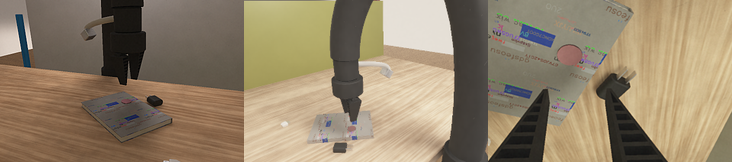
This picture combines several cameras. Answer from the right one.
<question>What is the projected distance from the fingertips to the coin along the approach direction?
a. 2.6 centimeters b. 4.8 centimeters</question>
<answer>b.</answer>
<question>Lateral offset, tool tip to the coin? Give it in cm.</question>
<answer>0.7 centimeters left</answer>
